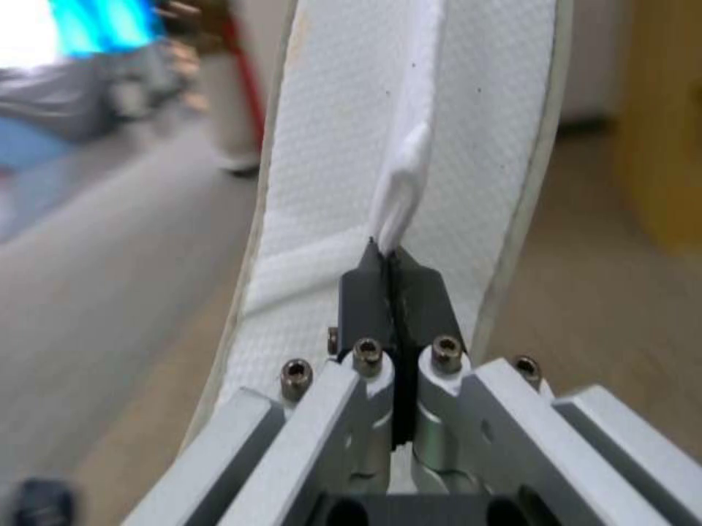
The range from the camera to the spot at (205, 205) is 170.8 centimeters.
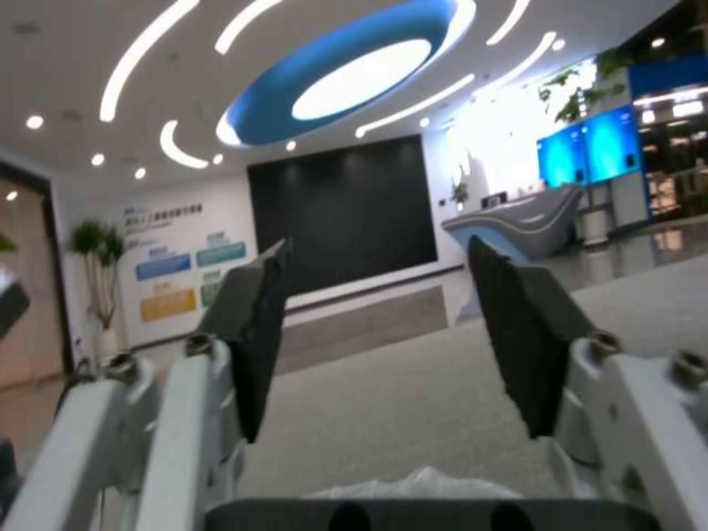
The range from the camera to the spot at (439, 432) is 127.9 centimeters.
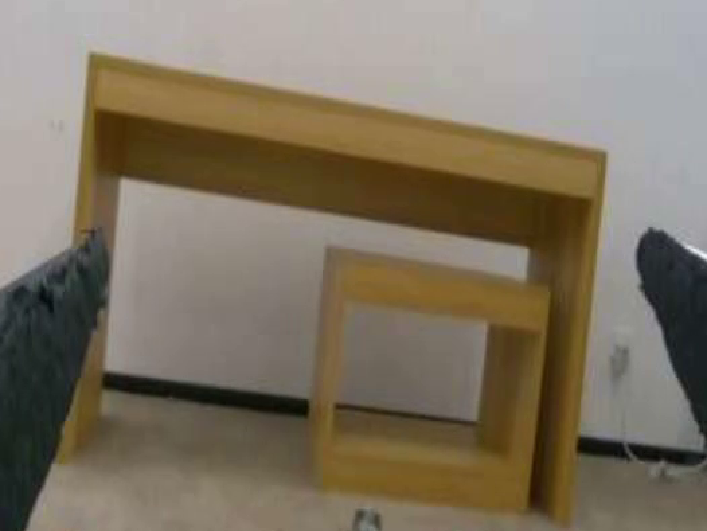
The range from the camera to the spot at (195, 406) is 206.5 centimeters.
